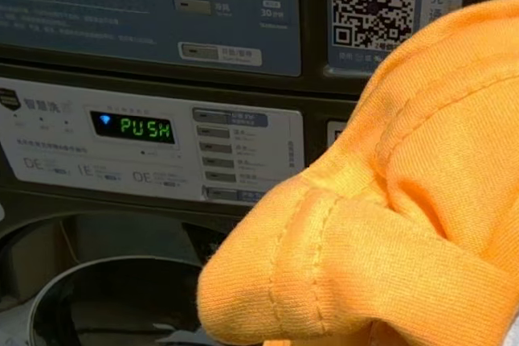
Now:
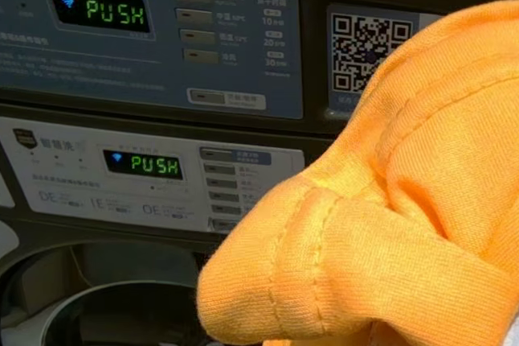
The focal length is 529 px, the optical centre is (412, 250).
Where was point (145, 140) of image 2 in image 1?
[135, 100]
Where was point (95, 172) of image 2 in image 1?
[82, 136]
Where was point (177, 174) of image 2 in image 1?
[169, 138]
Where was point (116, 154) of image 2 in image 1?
[105, 116]
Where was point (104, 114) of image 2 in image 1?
[90, 72]
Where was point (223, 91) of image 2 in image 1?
[217, 45]
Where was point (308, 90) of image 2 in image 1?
[306, 44]
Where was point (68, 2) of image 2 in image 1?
out of view
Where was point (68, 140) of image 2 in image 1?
[54, 100]
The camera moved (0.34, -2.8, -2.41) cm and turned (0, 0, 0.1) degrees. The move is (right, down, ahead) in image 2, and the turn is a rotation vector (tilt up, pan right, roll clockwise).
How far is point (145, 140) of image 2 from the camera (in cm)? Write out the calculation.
In image 1: (135, 100)
Lens distortion: small
Without the rotation = (135, 100) rotated by (0, 0, -0.1) degrees = (135, 100)
Shift in y = 100 - 140 = -40 px
Pixels from centre = 100 - 250 = -150 px
Depth = (focal length * move down - pixels from centre * move ahead) / shift = (529 * (-2.8) - (-150) * (-2.41)) / (-40) = (-1481.2 - 361.5) / (-40) = -1842.7 / (-40) = 46.1 cm
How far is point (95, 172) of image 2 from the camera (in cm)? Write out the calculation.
In image 1: (82, 136)
Lens distortion: small
Without the rotation = (82, 136) rotated by (0, 0, -0.1) degrees = (82, 137)
Shift in y = 137 - 172 = -35 px
Pixels from centre = 137 - 250 = -113 px
Depth = (focal length * move down - pixels from centre * move ahead) / shift = (529 * (-2.8) - (-113) * (-2.41)) / (-35) = (-1481.2 - 272.33) / (-35) = -1753.53 / (-35) = 50.1 cm
